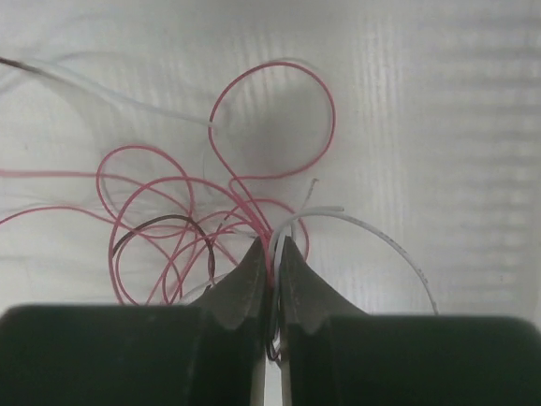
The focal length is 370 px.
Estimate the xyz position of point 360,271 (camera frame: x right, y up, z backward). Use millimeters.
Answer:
(46, -35, -183)

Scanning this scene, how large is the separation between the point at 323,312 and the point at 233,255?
0.376 ft

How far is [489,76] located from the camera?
14.6cm

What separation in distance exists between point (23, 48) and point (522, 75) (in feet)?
0.703

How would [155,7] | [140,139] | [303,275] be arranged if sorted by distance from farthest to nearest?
[140,139] → [155,7] → [303,275]

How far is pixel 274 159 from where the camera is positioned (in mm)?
167

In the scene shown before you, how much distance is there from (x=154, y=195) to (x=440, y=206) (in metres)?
0.137

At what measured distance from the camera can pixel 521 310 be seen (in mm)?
181

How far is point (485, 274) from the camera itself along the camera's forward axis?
177 millimetres

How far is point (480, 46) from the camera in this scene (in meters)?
0.143

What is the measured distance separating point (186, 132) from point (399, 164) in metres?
0.098

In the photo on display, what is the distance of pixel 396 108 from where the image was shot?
15.4cm

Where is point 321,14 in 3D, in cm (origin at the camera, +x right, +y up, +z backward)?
(2.0, 7.6, -14.5)

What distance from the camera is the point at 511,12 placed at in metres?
0.138

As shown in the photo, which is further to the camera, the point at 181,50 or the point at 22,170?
the point at 22,170

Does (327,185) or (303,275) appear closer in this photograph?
(303,275)

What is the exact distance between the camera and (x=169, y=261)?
187 millimetres
